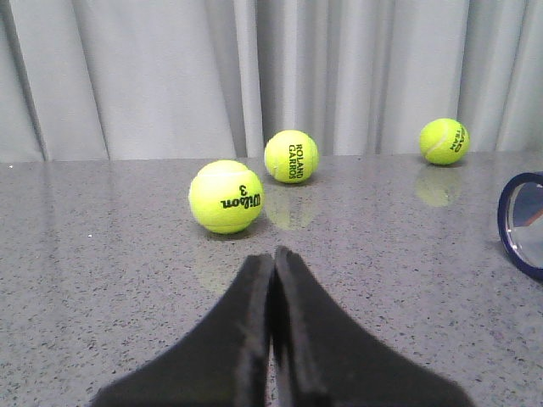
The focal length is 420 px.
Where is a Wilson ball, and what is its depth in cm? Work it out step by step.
Location: (225, 191)
Endpoints: (188, 197), (263, 197)
Apparent size = 263 - 188 = 75 px
True size: about 6.8 cm
Distance = focal length * true size / apparent size = 420 * 6.8 / 75 = 38.1 cm
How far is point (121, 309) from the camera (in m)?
0.284
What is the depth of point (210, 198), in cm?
36.2
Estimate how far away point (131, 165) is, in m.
0.629
